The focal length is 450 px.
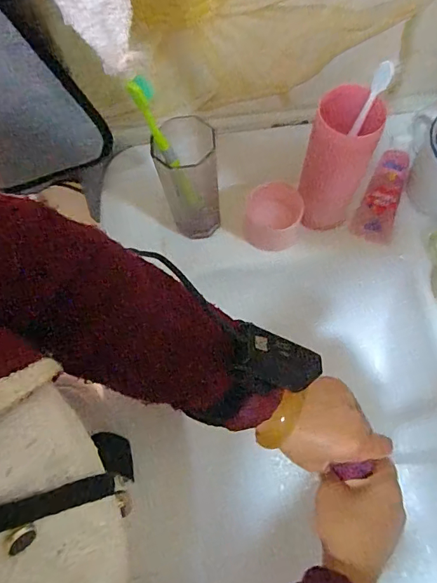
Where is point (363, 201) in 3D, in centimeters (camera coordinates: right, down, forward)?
(16.7, -10.4, 51.4)

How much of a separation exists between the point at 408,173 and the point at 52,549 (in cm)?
50.0

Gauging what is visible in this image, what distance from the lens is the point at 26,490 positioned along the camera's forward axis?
0.662 feet

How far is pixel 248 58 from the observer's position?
46.4cm

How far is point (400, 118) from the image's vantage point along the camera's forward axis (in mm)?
546

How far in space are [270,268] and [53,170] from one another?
0.856 feet

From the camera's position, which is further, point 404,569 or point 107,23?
point 404,569

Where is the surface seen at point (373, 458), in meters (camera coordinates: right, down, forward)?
(0.132, 0.143, 0.380)

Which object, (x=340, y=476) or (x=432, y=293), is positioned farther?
(x=432, y=293)

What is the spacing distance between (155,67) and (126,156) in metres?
0.12

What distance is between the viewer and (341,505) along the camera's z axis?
368 mm

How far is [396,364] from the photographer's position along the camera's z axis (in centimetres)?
54.5

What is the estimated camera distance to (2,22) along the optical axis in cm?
31.5

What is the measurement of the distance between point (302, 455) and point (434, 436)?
8.67 inches

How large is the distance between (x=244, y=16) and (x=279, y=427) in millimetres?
379

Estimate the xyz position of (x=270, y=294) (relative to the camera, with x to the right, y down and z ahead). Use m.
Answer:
(0.065, 0.004, 0.562)

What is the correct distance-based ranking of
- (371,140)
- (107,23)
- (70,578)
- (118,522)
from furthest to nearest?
1. (371,140)
2. (107,23)
3. (118,522)
4. (70,578)

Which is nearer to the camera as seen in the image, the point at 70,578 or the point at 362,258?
the point at 70,578

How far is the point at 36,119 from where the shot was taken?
402 millimetres

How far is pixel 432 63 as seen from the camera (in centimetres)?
49.0

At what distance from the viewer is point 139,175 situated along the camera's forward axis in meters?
0.53

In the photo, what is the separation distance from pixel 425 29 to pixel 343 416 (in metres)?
0.40

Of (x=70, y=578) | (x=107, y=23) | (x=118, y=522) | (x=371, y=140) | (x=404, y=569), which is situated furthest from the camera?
(x=404, y=569)
